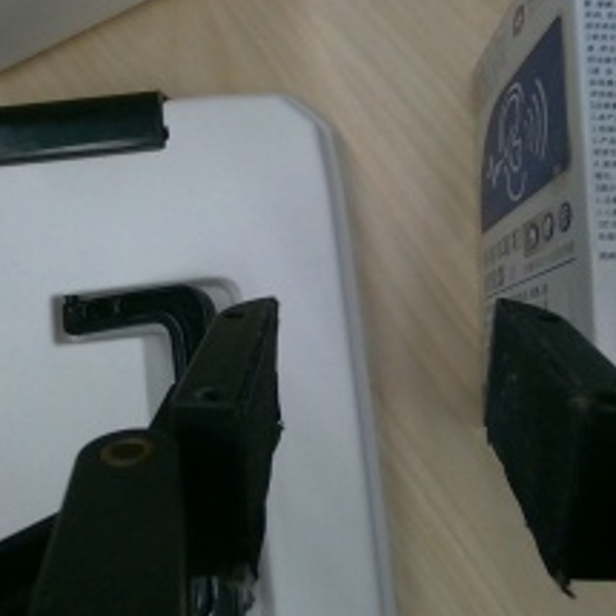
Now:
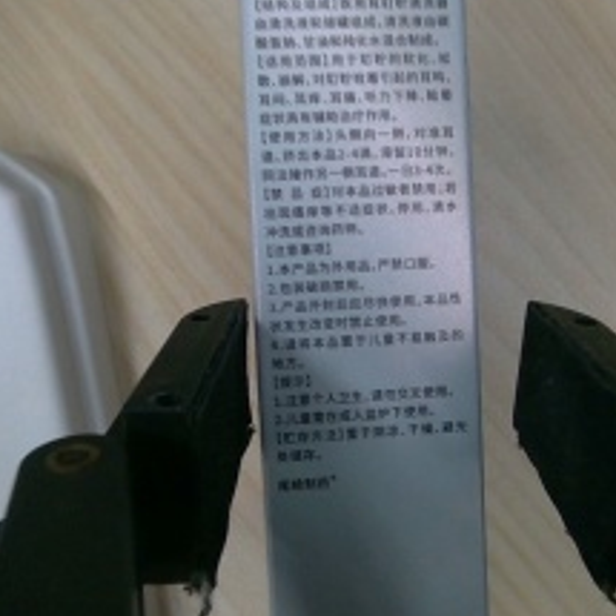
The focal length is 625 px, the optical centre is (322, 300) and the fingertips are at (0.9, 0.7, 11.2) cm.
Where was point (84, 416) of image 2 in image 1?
[349, 302]
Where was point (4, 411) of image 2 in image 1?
[301, 282]
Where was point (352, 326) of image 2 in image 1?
out of view
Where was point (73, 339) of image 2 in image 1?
[343, 239]
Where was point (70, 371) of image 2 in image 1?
[345, 259]
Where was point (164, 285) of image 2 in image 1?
[392, 213]
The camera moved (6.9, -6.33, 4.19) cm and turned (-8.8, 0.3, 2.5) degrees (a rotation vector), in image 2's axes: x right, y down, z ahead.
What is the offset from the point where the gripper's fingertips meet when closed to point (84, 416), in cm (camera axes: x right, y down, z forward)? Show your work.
In image 1: (349, 302)
Lens distortion: small
Without the rotation = (349, 302) rotated by (8.8, -0.3, -2.5) degrees = (344, 204)
Disparity in x = 344 - 84 = 260 px
Pixels from centre = 344 - 322 = 22 px
Depth = (focal length · move right - pixels from centre · move ahead) / disparity = (625 · 6.9 - 22 · 4.19) / 260 = (4312.5 - 92.18) / 260 = 4220.32 / 260 = 16.2 cm
Right of the camera = (x - centre x) · depth / focal length = (84 - 322) · 16.2 / 625 = -6.2 cm
Down from the camera = (y - centre y) · depth / focal length = (416 - 300) · 16.2 / 625 = 3.0 cm
Offset = (right, down, depth) - fingertips = (-6.2, 3.0, 16.2) - (0.9, 0.7, 11.2) = (-7.1, 2.3, 5.0) cm
Would closing now pinch that exact spot? no
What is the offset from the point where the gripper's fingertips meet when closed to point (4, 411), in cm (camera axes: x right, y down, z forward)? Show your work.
In image 1: (301, 282)
Lens distortion: small
Without the rotation = (301, 282) rotated by (8.8, -0.3, -2.5) degrees = (294, 186)
Disparity in x = 294 - 4 = 290 px
Pixels from centre = 294 - 322 = -28 px
Depth = (focal length · move right - pixels from centre · move ahead) / disparity = (625 · 6.9 - (-28) · 4.19) / 290 = (4312.5 - (-117.32)) / 290 = 4429.82 / 290 = 15.3 cm
Right of the camera = (x - centre x) · depth / focal length = (4 - 322) · 15.3 / 625 = -7.8 cm
Down from the camera = (y - centre y) · depth / focal length = (411 - 300) · 15.3 / 625 = 2.7 cm
Offset = (right, down, depth) - fingertips = (-7.8, 2.7, 15.3) - (0.9, 0.7, 11.2) = (-8.7, 2.0, 4.1) cm
Would closing now pinch that exact spot? no
